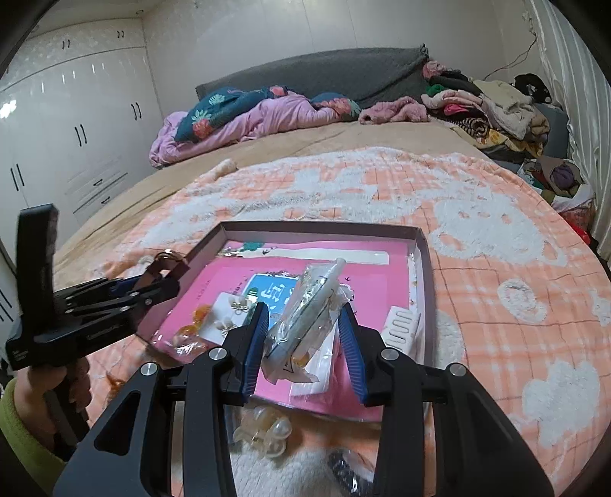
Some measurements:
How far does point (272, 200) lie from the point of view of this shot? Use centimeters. Depth: 47.3 cm.
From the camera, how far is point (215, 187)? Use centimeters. Its depth is about 61.4 cm.
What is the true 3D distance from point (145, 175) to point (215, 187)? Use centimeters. Looks like 219.8 cm.
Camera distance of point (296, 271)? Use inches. Roughly 11.4 in.
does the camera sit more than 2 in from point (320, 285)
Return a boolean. true
